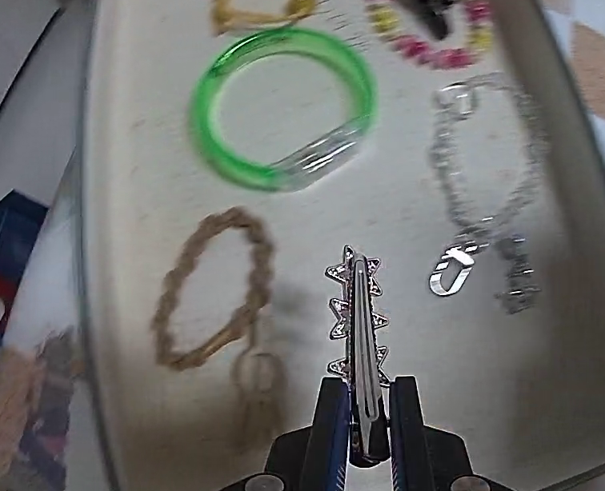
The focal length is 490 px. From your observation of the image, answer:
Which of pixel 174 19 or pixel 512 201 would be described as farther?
pixel 174 19

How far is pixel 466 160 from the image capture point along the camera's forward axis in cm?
21.1

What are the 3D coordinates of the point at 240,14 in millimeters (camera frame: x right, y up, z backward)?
(-34, 115, -228)

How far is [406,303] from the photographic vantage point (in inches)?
7.66

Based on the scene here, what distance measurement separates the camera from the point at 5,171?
0.839m

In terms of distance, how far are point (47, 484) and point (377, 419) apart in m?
0.160

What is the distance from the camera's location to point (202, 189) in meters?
0.207

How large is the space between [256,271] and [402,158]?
3.13 inches

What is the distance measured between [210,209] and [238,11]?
0.346 feet

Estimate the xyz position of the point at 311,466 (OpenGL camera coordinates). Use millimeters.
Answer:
(1, -41, -85)

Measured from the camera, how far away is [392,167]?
0.209 meters

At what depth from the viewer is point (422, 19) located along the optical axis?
231 mm

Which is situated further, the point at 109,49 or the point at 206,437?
the point at 109,49

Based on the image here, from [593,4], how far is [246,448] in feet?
1.049

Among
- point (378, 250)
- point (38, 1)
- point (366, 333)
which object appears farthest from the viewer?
point (38, 1)

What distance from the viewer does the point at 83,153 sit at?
180 millimetres

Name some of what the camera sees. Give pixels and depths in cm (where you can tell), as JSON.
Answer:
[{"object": "silver star hair clip", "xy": [358, 316], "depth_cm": 13.7}, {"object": "green bangle", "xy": [283, 112]}, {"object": "silver chain", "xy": [486, 176]}, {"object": "braided tan bracelet", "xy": [214, 288]}]

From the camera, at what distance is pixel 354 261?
14.3 centimetres
